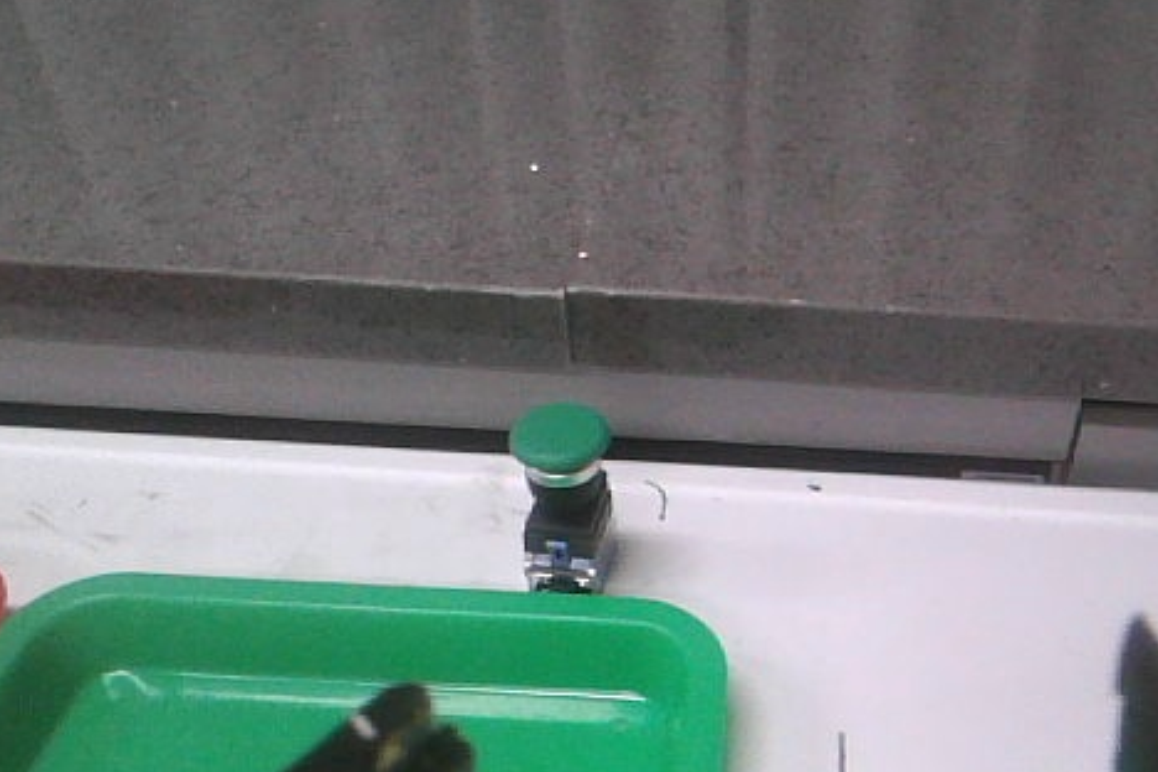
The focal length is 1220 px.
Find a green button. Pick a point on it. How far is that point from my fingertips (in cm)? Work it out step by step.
Where the fingertips would meet: at (790, 763), depth: about 11.7 cm
Green button: at (555, 439), depth: about 46.3 cm
Ahead = object depth - fingertip depth = 46.3 - 11.7 = 34.6 cm
Right of the fingertips: about -8.0 cm
Down from the fingertips: about -2.8 cm
Straight-line distance = sqrt(ahead^2 + right^2 + down^2) = sqrt(34.6^2 + (-8.0)^2 + (-2.8)^2) = 35.6 cm
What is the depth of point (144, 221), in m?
0.542
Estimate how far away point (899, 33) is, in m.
0.749
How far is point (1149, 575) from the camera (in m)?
0.521
